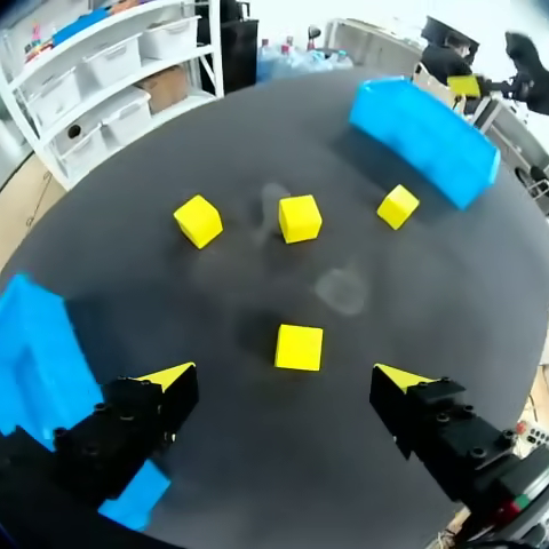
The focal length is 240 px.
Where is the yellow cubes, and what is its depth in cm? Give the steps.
Pixel: (300, 347)
Endpoints: (277, 346), (321, 350)
Size in pixels = √((321 - 277)² + (350 - 346)²) = 44 px
True size ≈ 3.1 cm
Distance from the camera = focal length × true size / size in pixels = 240 × 3.1 / 44 = 16.9 cm
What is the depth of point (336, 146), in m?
0.281
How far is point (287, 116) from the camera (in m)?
0.299
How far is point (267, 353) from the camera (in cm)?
18.7
